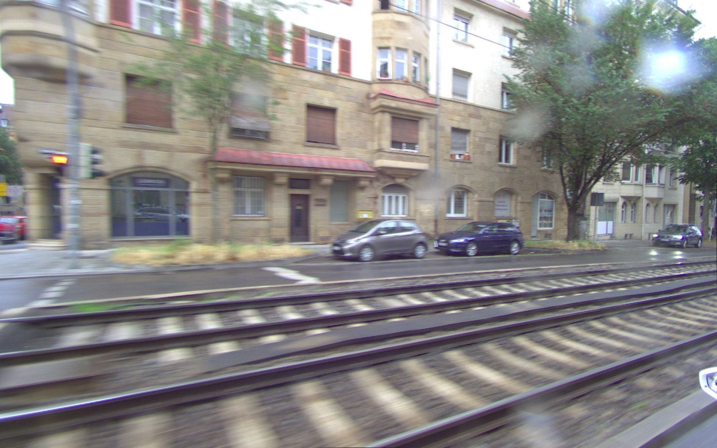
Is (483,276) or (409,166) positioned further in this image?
(409,166)

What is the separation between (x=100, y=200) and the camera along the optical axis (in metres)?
12.9

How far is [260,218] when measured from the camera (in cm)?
1589

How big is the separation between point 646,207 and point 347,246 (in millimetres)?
33748

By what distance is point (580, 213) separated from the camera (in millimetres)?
28966

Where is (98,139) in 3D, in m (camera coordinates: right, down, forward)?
(-9.12, -2.91, 12.77)

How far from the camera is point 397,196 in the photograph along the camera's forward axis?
783 inches

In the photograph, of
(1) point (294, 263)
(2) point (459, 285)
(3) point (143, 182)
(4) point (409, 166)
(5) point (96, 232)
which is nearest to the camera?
(2) point (459, 285)

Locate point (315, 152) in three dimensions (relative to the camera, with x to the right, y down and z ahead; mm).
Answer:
(-2088, -3300, 16901)

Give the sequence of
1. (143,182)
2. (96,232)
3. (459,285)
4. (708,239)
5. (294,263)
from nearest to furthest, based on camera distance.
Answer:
(459,285), (294,263), (96,232), (143,182), (708,239)

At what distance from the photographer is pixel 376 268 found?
10.6 m

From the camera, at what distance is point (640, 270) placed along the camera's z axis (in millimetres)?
12868

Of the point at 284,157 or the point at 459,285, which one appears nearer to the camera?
the point at 459,285

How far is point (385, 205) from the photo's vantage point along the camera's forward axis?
64.5ft

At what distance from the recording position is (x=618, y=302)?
6979mm

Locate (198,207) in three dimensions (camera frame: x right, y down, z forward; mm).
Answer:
(-6401, -736, 14446)

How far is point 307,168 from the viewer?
16.1 m

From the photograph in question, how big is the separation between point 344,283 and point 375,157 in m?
11.1

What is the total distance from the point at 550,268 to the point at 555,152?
12087 millimetres

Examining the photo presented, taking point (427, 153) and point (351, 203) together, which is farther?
point (427, 153)

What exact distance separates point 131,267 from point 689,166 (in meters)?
39.5

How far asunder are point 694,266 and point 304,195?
16.2 metres

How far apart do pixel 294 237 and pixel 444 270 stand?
841 centimetres
